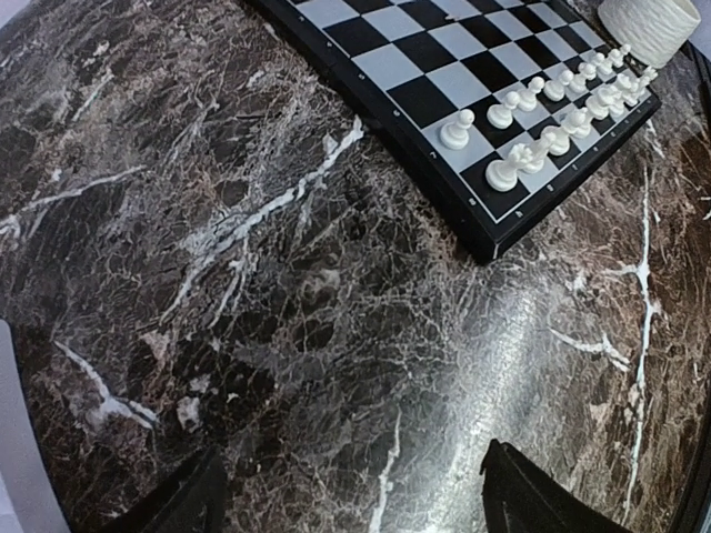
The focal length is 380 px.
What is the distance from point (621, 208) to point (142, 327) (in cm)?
30.9

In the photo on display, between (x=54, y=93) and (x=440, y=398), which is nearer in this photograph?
(x=440, y=398)

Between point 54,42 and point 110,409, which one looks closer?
point 110,409

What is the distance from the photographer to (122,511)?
0.139 m

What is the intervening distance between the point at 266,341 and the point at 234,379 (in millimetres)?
23

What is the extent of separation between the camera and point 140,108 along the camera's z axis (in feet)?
0.648

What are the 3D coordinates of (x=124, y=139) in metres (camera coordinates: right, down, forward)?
(-0.131, -0.076, 0.191)

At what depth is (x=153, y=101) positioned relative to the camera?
20.0 centimetres

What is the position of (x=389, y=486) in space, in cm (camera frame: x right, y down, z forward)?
(2.0, 10.3, 15.9)

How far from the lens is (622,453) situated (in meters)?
0.174

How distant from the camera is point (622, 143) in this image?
0.735 feet

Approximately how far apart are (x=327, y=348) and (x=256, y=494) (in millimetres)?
78

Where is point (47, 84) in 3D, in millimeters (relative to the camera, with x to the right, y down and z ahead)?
(-218, -133, 196)

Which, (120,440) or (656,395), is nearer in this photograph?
(120,440)

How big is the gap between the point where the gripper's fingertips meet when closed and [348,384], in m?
0.078

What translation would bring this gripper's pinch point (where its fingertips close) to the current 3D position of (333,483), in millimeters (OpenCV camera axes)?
(-8, 46, 65)

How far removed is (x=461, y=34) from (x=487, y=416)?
24.2 centimetres

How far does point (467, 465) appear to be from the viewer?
6.52 inches

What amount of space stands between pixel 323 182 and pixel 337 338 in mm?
80

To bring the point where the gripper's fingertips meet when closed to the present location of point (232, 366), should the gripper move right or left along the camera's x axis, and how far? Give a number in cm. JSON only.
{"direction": "left", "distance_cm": 5.5}

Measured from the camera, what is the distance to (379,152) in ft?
0.675

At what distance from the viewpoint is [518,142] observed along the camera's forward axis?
0.201 meters

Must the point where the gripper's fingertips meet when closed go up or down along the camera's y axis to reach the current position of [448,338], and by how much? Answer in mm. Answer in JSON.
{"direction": "up", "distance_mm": 19}

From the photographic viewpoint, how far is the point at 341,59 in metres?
0.202

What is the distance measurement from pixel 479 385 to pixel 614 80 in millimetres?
270
